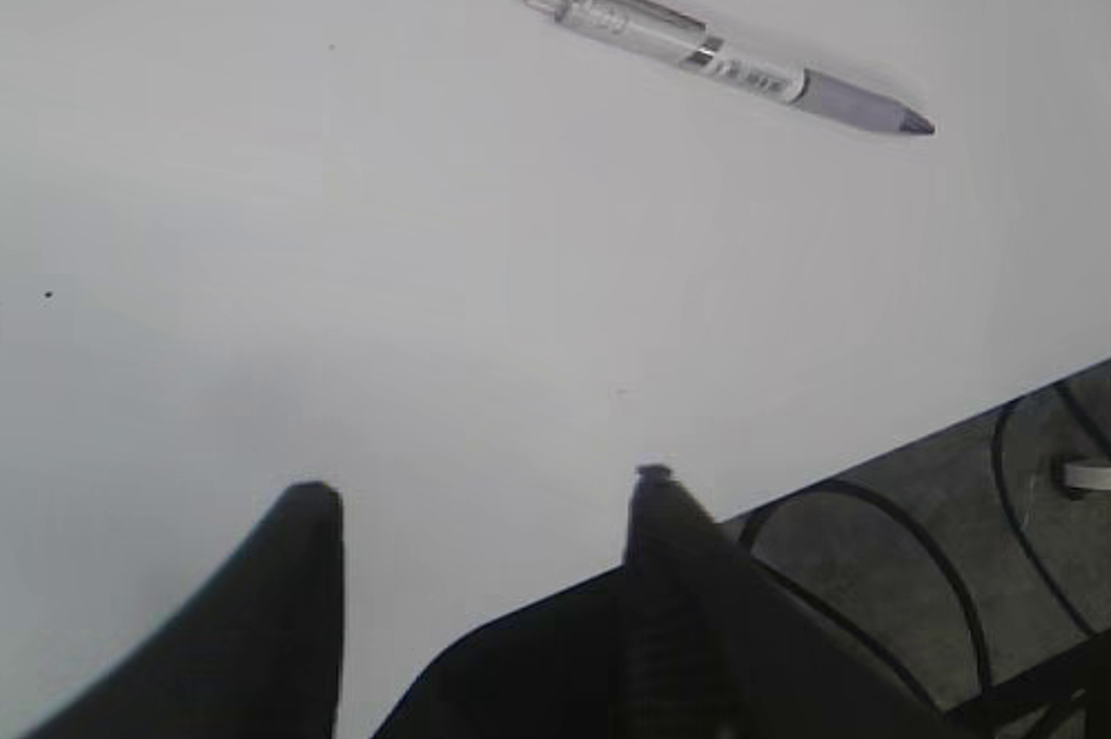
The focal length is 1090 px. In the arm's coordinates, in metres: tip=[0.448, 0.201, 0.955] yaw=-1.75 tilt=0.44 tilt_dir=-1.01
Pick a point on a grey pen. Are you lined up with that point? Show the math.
Grey pen: at (595, 10)
Going straight down, the gripper lands at: (247, 338)
Gap right in the image: about 0.099 m
Gap up in the image: about 0.092 m
Image right, in the arm's axes = (cos(yaw), sin(yaw)) = (cos(-1.75), sin(-1.75)) = (-0.178, -0.984)
Image up, in the arm's axes = (-sin(yaw), cos(yaw)) = (0.984, -0.178)
Move = gap right * image right + gap up * image up = 0.099 * (-0.178, -0.984) + 0.092 * (0.984, -0.178) = (0.073, -0.114) m
Target = tip + move = (0.448, 0.201) + (0.073, -0.114) = (0.521, 0.087) m
Length of the move = sqrt(0.073^2 + (-0.114)^2) = 0.135 m
Lined up (within 0.02 m)? 0.135 >= 0.02, so no
